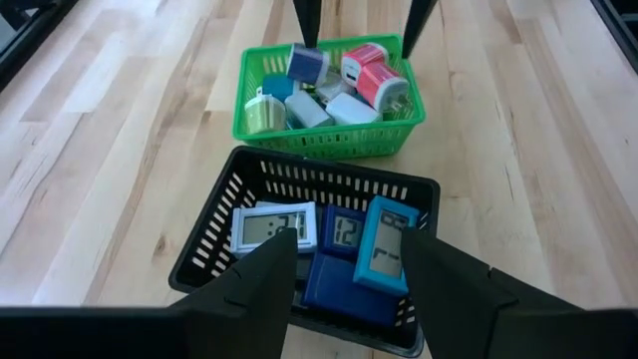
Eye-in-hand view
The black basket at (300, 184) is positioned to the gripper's left.
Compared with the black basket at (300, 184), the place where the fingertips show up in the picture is lower.
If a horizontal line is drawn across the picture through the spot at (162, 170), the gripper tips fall below it.
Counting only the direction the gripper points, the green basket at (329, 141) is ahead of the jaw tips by 16 centimetres.
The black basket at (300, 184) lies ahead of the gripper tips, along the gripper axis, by 15 centimetres.
